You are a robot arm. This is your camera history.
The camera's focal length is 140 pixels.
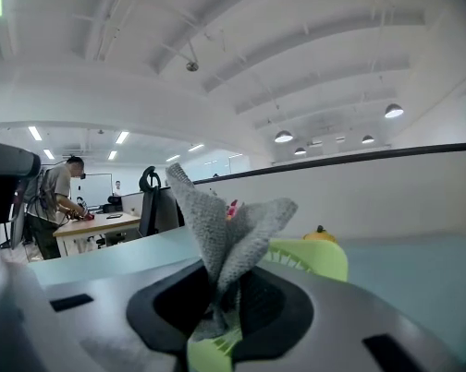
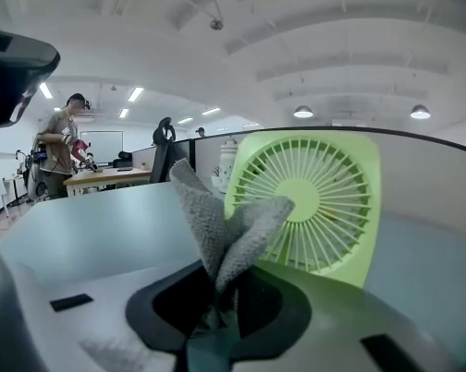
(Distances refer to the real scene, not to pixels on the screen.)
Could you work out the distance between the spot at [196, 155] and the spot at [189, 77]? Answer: 283 centimeters
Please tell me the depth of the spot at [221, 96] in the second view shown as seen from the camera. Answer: 331 centimeters
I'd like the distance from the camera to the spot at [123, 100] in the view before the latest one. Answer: 192 centimeters
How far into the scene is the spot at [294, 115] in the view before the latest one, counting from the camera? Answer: 454 centimeters
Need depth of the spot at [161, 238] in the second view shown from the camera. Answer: 23 centimeters
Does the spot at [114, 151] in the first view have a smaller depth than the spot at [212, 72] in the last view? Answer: no
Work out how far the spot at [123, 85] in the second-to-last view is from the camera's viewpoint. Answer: 183 centimeters
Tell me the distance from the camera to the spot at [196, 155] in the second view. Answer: 85 centimeters
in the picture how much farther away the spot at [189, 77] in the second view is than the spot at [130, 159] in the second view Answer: 55 centimeters
